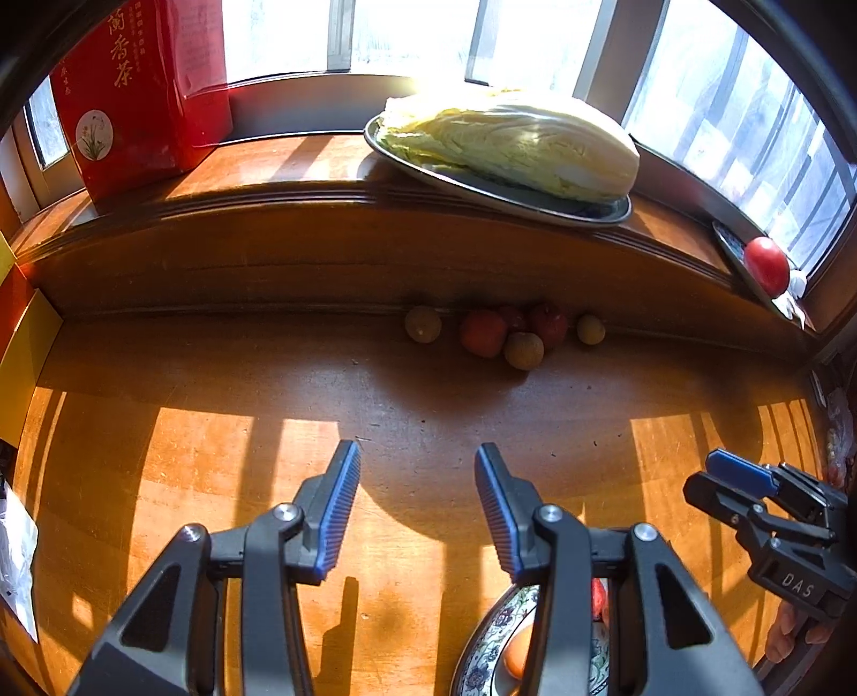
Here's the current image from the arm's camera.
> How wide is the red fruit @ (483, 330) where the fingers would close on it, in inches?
approx. 1.2 inches
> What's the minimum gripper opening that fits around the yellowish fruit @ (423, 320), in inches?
approx. 0.9 inches
